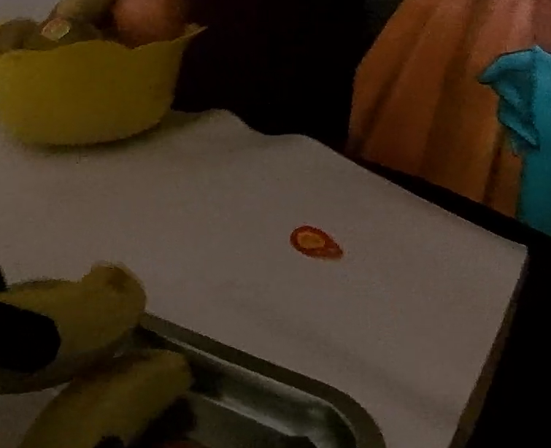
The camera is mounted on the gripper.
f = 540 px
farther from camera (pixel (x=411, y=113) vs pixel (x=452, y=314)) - pixel (x=411, y=113)
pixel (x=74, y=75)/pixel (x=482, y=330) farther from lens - pixel (x=74, y=75)
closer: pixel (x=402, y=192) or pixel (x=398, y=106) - pixel (x=402, y=192)
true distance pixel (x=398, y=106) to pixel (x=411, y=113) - 20 millimeters
